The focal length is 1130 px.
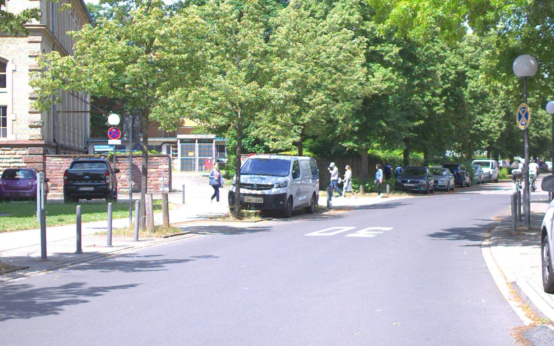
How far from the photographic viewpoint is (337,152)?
65.0 m

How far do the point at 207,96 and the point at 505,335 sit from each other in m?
21.7

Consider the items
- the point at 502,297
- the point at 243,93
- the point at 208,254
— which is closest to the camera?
the point at 502,297

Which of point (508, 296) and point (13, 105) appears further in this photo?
point (13, 105)

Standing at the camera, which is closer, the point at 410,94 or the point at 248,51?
the point at 248,51

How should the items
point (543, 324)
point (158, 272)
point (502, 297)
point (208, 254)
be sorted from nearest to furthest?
point (543, 324)
point (502, 297)
point (158, 272)
point (208, 254)

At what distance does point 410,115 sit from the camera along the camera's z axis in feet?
191

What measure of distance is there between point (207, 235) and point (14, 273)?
32.4 ft

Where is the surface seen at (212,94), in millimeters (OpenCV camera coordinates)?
(-1793, -2157, 31357)

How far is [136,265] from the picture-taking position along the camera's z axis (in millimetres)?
17263

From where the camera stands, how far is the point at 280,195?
112 feet

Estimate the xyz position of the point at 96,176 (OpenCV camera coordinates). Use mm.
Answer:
(-6720, 139, 42025)

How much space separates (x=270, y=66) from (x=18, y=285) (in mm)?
18331

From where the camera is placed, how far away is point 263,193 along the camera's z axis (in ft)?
112

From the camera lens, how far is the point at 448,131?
75.3 m

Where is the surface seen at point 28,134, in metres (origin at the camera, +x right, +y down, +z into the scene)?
(-12.06, -1.89, 54.86)

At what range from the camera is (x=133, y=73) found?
23916 millimetres

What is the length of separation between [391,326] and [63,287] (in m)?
5.13

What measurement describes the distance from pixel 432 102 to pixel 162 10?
135ft

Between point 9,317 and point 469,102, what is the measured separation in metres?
57.7

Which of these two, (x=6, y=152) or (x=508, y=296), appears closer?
(x=508, y=296)

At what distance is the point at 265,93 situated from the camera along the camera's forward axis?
31.2m

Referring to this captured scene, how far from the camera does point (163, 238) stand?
2329cm
